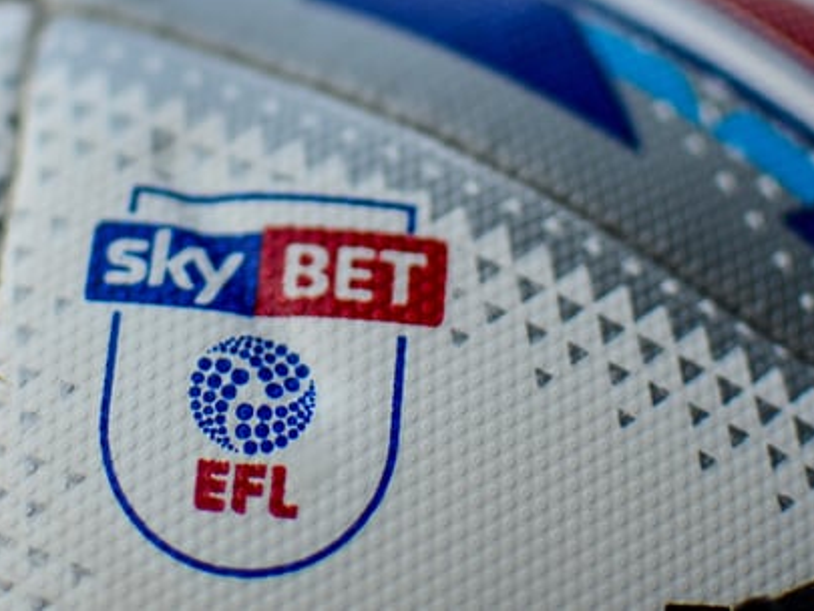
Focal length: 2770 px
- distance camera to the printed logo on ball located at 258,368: 0.29 m
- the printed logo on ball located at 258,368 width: 0.04 m
